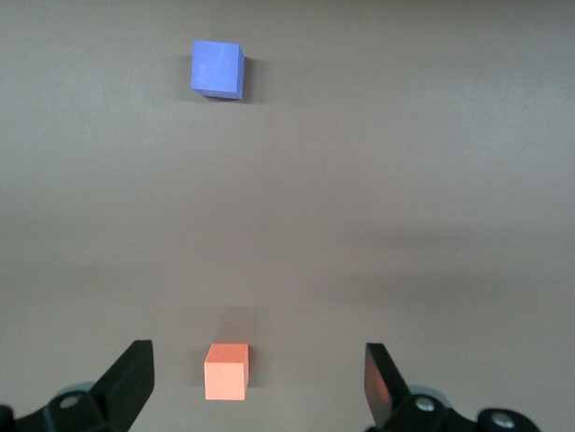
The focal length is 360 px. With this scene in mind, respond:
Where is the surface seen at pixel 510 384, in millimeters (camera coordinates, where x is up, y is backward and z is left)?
(-291, -613, -383)

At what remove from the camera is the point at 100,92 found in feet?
1.741

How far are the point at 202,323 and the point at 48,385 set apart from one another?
293 mm

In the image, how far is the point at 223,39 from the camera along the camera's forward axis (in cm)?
52.1

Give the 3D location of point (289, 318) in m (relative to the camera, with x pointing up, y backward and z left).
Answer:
(-0.169, -0.591, -0.004)

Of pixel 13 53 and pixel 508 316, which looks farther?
pixel 508 316

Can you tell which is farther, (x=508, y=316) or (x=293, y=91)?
(x=508, y=316)

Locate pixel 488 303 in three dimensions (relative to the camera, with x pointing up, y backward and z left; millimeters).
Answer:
(-145, -589, -332)

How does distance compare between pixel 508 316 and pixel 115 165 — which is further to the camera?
pixel 508 316

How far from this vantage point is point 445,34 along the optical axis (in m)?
0.521

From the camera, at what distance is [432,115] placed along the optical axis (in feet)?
1.771

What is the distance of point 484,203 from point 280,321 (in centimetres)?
37.5

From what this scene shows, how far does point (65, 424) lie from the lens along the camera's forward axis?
96 mm

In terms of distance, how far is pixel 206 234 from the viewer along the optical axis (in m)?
0.567

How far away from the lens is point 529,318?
0.594 m

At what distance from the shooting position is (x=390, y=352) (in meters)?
0.602

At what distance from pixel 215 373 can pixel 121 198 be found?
0.306 meters

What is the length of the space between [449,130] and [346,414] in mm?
502

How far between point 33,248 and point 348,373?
1.825 ft

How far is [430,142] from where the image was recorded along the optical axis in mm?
546

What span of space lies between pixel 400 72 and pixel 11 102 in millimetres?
580
